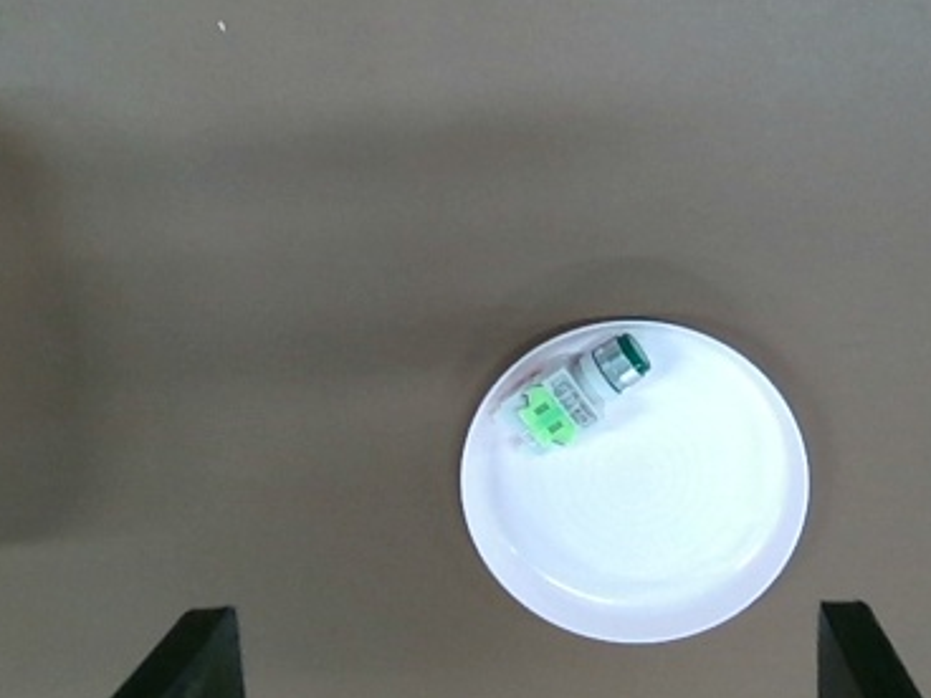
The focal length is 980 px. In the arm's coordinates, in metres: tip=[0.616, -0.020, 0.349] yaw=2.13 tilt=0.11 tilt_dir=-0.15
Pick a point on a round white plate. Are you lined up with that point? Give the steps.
Round white plate: at (643, 529)
Spot straight below the gripper: (614, 247)
Gap right in the image ≈ 0.015 m
Gap up in the image ≈ -0.158 m
Image right, in the arm's axes = (cos(yaw), sin(yaw)) = (cos(2.13), sin(2.13)) = (-0.531, 0.848)
Image up, in the arm's axes = (-sin(yaw), cos(yaw)) = (-0.848, -0.531)
Move = gap right * image right + gap up * image up = 0.015 * (-0.531, 0.848) + (-0.158) * (-0.848, -0.531) = (0.126, 0.097) m
Target = tip + move = (0.616, -0.020) + (0.126, 0.097) = (0.742, 0.077) m
Distance to move = sqrt(0.126^2 + 0.097^2) = 0.159 m
Lined up (within 0.02 m)? 0.159 >= 0.02, so no
